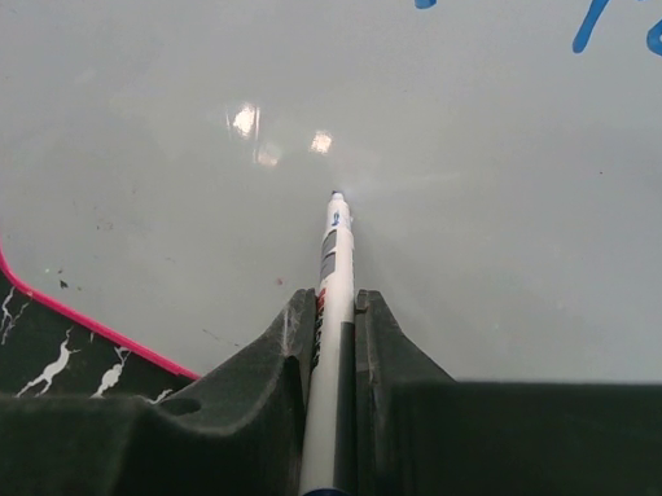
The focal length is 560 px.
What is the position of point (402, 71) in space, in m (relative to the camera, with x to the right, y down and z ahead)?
(0.023, -0.056, 0.178)

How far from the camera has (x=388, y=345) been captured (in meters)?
0.10

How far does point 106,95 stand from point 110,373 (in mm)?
154

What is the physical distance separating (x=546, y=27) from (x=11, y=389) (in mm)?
321

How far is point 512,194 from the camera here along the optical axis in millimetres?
175

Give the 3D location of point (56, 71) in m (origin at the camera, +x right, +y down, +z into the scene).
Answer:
(-0.120, -0.078, 0.252)

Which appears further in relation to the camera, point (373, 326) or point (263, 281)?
point (263, 281)

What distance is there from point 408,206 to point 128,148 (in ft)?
0.42

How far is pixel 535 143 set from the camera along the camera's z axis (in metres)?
0.17

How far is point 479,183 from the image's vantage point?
179 mm

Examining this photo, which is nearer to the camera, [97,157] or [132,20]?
[132,20]

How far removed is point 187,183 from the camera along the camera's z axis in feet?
0.78

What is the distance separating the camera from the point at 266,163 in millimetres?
216

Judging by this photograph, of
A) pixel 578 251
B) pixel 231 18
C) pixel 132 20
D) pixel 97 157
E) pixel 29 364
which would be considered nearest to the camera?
pixel 578 251

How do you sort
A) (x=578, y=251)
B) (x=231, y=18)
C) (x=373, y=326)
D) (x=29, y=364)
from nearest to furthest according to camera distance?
(x=373, y=326), (x=578, y=251), (x=231, y=18), (x=29, y=364)

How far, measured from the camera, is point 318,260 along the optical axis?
0.22m

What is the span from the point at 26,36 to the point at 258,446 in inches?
10.05

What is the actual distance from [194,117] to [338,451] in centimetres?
16.6

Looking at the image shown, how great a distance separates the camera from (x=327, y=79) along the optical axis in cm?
19.2

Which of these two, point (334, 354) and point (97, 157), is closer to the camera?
point (334, 354)

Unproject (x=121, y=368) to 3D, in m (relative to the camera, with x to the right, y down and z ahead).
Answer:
(-0.114, 0.066, 0.316)

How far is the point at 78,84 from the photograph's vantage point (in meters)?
0.25

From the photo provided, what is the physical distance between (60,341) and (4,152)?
10.9 centimetres
